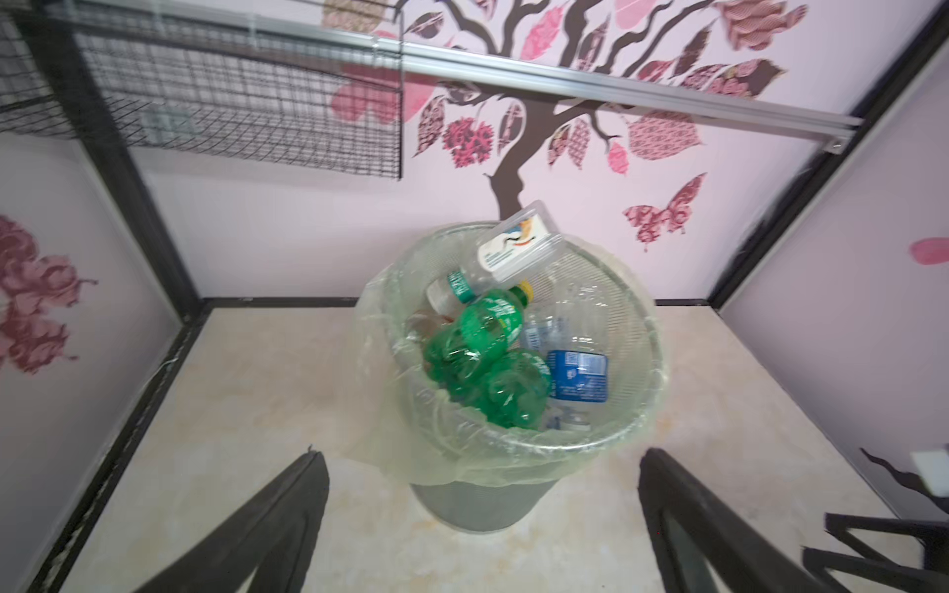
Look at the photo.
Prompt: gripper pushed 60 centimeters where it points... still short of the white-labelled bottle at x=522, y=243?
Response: Nope

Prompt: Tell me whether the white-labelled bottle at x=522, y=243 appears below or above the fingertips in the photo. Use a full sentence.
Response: The white-labelled bottle at x=522, y=243 appears above the fingertips in the photo.

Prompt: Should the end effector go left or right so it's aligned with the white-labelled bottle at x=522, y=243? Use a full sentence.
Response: Relative to the end effector, the white-labelled bottle at x=522, y=243 falls on the right.

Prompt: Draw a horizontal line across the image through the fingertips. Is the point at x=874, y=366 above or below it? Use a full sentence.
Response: The point at x=874, y=366 appears above the fingertips in the image.

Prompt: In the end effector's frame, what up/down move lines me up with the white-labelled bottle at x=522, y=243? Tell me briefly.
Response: It's 3.4 centimeters down in the gripper's frame.

